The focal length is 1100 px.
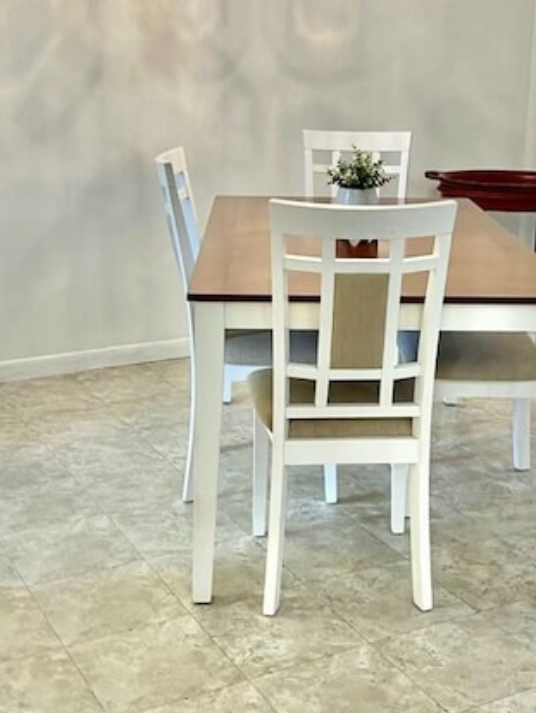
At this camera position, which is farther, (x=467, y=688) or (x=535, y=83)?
(x=535, y=83)

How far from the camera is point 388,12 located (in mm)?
4722

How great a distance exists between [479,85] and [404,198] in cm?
140

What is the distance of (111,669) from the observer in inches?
93.5

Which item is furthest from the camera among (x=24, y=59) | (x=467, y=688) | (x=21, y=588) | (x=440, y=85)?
(x=440, y=85)

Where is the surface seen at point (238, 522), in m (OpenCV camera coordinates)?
(-0.08, 0.46, 3.08)

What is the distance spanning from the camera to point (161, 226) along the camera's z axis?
4489mm

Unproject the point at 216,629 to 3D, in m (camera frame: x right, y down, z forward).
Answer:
(-0.12, 0.62, 2.53)

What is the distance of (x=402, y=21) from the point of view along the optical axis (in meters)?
4.76

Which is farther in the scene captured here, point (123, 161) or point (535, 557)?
point (123, 161)

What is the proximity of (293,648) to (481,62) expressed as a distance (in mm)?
3368

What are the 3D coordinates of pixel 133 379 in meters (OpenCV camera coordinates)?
(-0.52, 0.09, 4.34)

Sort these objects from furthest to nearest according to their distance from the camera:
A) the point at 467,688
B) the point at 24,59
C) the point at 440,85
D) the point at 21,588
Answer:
the point at 440,85 > the point at 24,59 > the point at 21,588 > the point at 467,688

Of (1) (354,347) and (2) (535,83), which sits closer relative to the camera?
(1) (354,347)

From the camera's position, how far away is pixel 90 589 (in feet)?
8.88

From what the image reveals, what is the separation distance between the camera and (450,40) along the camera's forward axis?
16.1 ft

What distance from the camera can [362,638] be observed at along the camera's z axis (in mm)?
2491

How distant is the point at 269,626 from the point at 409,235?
955 millimetres

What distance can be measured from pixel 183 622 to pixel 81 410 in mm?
1558

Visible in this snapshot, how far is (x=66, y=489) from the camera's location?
3.29 m

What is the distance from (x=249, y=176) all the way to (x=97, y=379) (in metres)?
1.06

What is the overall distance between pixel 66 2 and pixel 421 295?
2.31 metres

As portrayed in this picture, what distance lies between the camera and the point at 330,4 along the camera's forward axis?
4.58 metres
